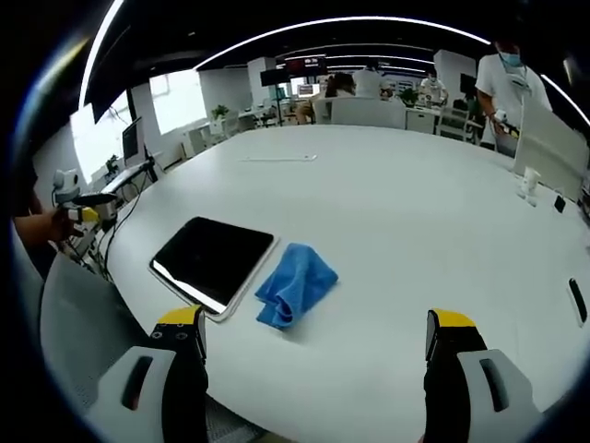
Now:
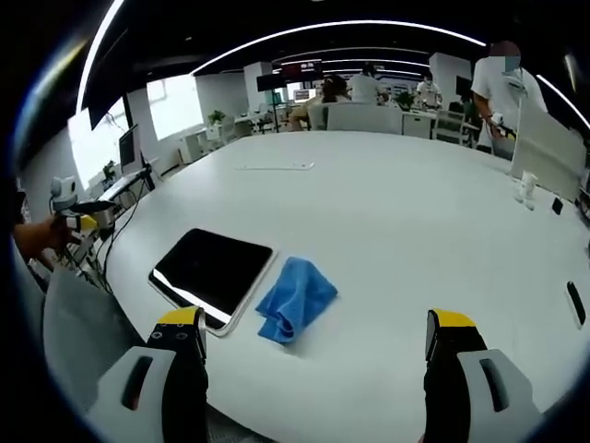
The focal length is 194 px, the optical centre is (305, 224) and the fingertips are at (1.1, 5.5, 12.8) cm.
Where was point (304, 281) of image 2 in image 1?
[304, 266]
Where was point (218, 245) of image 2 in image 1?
[219, 233]
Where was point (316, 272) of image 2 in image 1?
[317, 258]
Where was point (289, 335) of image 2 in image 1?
[288, 320]
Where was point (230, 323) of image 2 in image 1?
[229, 308]
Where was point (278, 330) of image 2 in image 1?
[277, 315]
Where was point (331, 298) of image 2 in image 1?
[331, 285]
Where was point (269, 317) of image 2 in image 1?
[268, 302]
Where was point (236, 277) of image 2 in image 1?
[236, 263]
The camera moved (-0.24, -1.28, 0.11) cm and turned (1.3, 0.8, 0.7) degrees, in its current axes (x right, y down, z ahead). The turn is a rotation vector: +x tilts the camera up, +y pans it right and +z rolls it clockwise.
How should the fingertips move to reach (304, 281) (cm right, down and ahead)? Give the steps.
Match in image 1: (304, 266)
Lens distortion: too large to triangulate
Depth ≈ 22.5 cm
Right of the camera ≈ -0.2 cm
Down from the camera ≈ 6.8 cm
From the fingertips = (right, down, depth) - fingertips = (-0.2, 6.8, 22.5) - (1.1, 5.5, 12.8) = (-1.3, 1.3, 9.7) cm
Between the fingers? no
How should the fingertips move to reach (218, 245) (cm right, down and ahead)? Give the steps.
Match in image 1: (219, 233)
Lens distortion: small
Without the rotation = (219, 233) rotated by (-1.3, -0.8, -0.7) degrees = (216, 239)
Disparity in y = 239 - 245 = -6 px, too small to triangulate
Depth ≈ 32.3 cm
Right of the camera ≈ -15.8 cm
Down from the camera ≈ 3.9 cm
From the fingertips = (right, down, depth) - fingertips = (-15.8, 3.9, 32.3) - (1.1, 5.5, 12.8) = (-16.9, -1.6, 19.5) cm
Between the fingers? no
